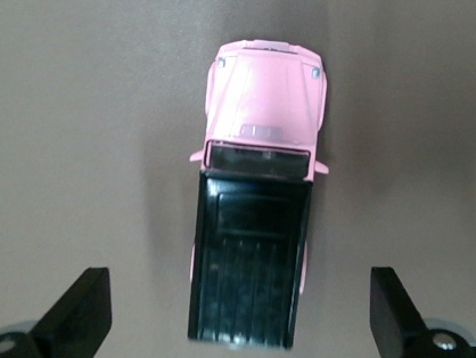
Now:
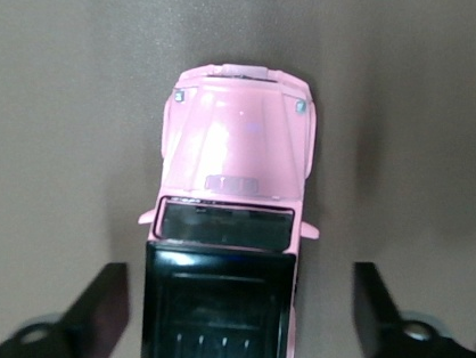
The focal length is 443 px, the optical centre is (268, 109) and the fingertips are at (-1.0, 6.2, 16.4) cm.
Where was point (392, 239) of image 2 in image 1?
[385, 183]
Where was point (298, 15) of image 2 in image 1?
[312, 2]
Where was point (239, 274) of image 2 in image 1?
[269, 194]
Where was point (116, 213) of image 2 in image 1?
[161, 163]
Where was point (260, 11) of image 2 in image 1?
out of view
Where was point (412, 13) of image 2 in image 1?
[403, 2]
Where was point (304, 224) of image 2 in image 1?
[317, 162]
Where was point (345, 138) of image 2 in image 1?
[348, 102]
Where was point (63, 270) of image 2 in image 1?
[116, 207]
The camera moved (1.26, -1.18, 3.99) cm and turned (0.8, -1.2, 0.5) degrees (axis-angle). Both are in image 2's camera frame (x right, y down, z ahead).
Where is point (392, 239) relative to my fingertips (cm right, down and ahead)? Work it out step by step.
Match in image 1: (385, 183)
Lens distortion: small
Without the rotation = (385, 183) rotated by (-0.8, 1.2, -0.5) degrees = (396, 189)
Shift in y = 189 - 239 = -50 px
Pixels from centre = 189 - 109 = 80 px
Depth = (focal length × move down - pixels from centre × move ahead) / shift = (443 × (-1.18) - 80 × 3.99) / (-50) = (-522.74 - 319.2) / (-50) = -841.94 / (-50) = 16.8 cm
Right of the camera = (x - centre x) × depth / focal length = (392 - 268) × 16.8 / 443 = 4.7 cm
Down from the camera = (y - centre y) × depth / focal length = (239 - 109) × 16.8 / 443 = 4.9 cm
From the fingertips = (right, down, depth) - fingertips = (4.7, 4.9, 16.8) - (-1.0, 6.2, 16.4) = (5.7, -1.3, 0.4) cm
Would closing now pinch that exact spot? no
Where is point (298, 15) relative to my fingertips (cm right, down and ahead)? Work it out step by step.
Match in image 1: (312, 2)
Lens distortion: small
Without the rotation = (312, 2) rotated by (-0.8, 1.2, -0.5) degrees = (320, 8)
Shift in x = 320 - 298 = 22 px
Pixels from centre = 320 - 268 = 52 px
Depth = (focal length × move right - pixels from centre × move ahead) / shift = (443 × 1.26 - 52 × 3.99) / 22 = (558.18 - 207.48) / 22 = 350.7 / 22 = 15.9 cm
Right of the camera = (x - centre x) × depth / focal length = (298 - 268) × 15.9 / 443 = 1.1 cm
Down from the camera = (y - centre y) × depth / focal length = (15 - 109) × 15.9 / 443 = -3.4 cm
From the fingertips = (right, down, depth) - fingertips = (1.1, -3.4, 15.9) - (-1.0, 6.2, 16.4) = (2.1, -9.6, -0.5) cm
Would closing now pinch that exact spot? no
